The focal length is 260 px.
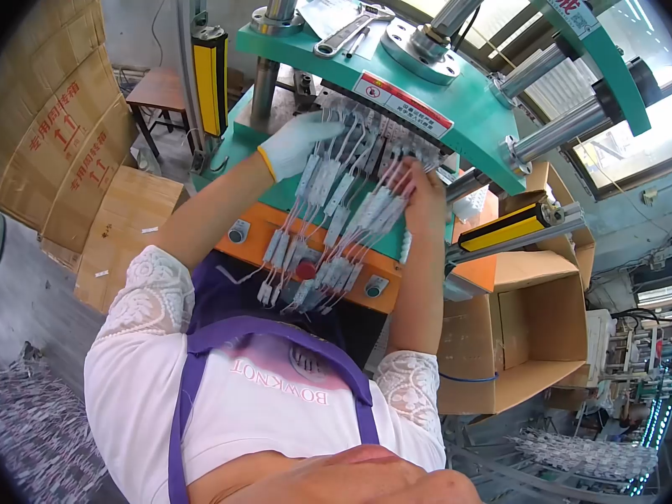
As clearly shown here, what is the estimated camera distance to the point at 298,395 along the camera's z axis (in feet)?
0.774

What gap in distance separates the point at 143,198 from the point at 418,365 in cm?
100.4

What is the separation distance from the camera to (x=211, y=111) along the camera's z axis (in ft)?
0.987

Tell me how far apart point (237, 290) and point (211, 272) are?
0.267ft

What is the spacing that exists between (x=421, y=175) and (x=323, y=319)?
445mm

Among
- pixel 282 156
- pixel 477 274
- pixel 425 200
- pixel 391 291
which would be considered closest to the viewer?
pixel 282 156

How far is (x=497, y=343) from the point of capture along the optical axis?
1.057 meters

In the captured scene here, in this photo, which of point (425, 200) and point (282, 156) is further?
point (425, 200)

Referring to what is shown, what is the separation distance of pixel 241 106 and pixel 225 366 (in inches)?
20.62

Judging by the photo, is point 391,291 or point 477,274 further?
point 477,274

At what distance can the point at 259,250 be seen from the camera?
0.490 meters

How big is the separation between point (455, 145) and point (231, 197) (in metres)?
0.346

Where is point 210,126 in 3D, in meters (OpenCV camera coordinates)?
(-0.197, -0.196, 0.336)

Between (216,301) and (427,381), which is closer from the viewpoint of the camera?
(427,381)

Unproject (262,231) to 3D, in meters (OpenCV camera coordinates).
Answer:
(-0.137, -0.039, 0.471)

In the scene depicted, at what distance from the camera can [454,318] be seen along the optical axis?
28.83 inches

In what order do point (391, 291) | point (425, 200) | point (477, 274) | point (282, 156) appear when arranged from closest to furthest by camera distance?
1. point (282, 156)
2. point (425, 200)
3. point (391, 291)
4. point (477, 274)

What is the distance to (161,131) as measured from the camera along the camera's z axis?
1125mm

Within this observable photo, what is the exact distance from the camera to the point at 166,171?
114.6 cm

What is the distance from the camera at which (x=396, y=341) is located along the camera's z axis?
16.46 inches

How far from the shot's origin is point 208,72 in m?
0.229

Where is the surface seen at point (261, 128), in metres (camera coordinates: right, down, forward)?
(-0.152, -0.249, 0.464)

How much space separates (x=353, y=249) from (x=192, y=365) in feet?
1.157
